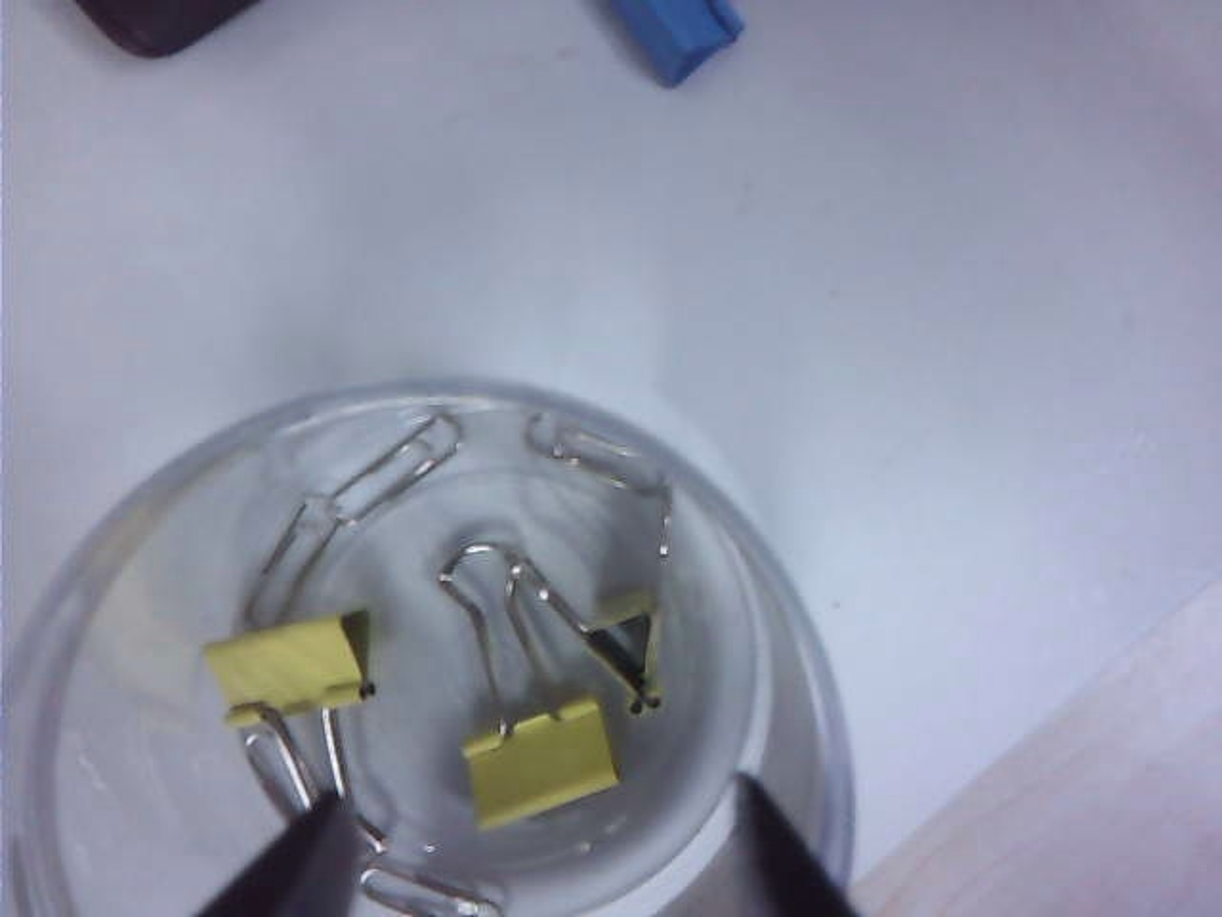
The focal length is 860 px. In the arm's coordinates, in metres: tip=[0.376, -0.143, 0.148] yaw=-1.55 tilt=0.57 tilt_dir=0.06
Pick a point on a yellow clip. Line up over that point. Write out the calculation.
Yellow clip: at (298, 667)
Going straight down, the gripper lands at: (586, 685)
Offset right in the picture ≈ -0.049 m
Offset up in the picture ≈ 0.004 m
Picture right, in the arm's axes = (cos(yaw), sin(yaw)) = (cos(-1.55), sin(-1.55)) = (0.021, -1.000)
Picture up, in the arm's axes = (-sin(yaw), cos(yaw)) = (1.000, 0.021)
Move = offset right × picture right + offset up × picture up = -0.049 × (0.021, -1.000) + 0.004 × (1.000, 0.021) = (0.003, 0.049) m
Target = tip + move = (0.376, -0.143) + (0.003, 0.049) = (0.379, -0.094) m
Distance to move = √(0.003² + 0.049²) = 0.049 m
Lined up before the move (within 0.02 m)? 0.049 ≥ 0.02, so no
